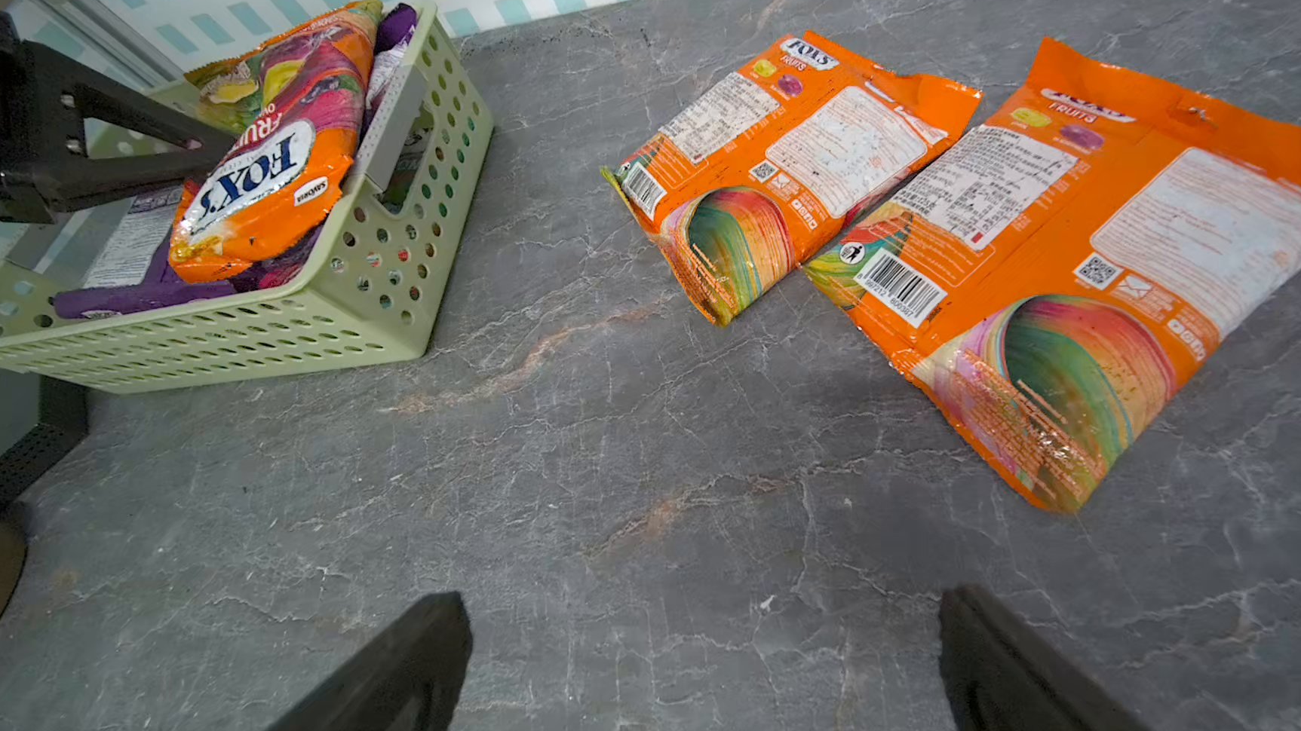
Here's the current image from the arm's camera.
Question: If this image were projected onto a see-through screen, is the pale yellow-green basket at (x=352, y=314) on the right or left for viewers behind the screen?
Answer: right

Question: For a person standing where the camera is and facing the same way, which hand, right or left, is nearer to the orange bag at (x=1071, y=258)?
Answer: right

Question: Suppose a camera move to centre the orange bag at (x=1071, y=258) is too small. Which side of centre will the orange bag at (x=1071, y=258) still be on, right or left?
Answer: right

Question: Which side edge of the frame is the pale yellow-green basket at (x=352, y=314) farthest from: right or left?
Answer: right

